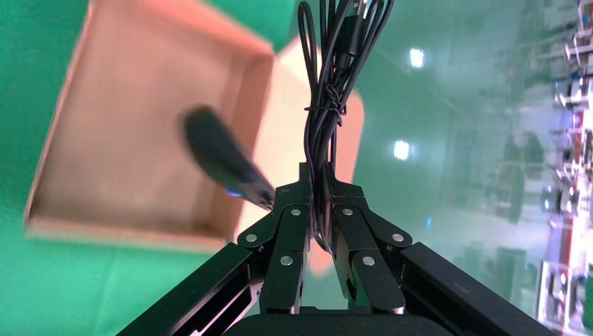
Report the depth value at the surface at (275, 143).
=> 0.365m
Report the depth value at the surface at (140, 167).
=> 0.295m
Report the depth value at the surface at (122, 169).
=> 0.285m
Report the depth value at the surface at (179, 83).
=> 0.315m
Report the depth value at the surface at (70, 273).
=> 0.264m
